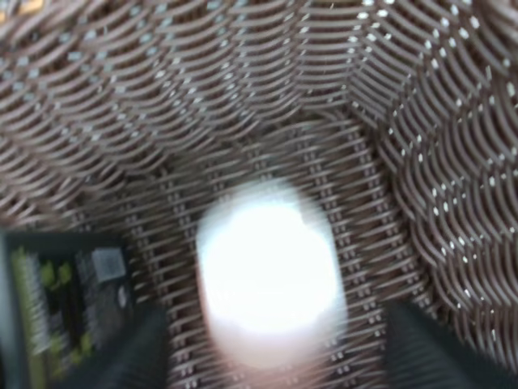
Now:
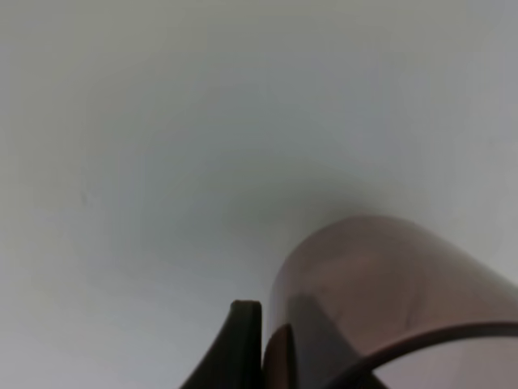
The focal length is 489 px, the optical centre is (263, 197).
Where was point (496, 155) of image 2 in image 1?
out of view
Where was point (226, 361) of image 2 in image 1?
on the gripper
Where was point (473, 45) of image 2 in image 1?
out of view
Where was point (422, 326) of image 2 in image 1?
out of view
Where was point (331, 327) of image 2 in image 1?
on the gripper
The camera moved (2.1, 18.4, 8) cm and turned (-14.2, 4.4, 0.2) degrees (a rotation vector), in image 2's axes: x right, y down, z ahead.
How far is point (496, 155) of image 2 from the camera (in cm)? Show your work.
In image 1: out of view, so can't triangulate
Estimated depth ≈ 16.6 cm
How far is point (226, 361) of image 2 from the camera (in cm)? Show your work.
In image 1: it moves with the camera, so can't triangulate
Estimated depth ≈ 9.0 cm
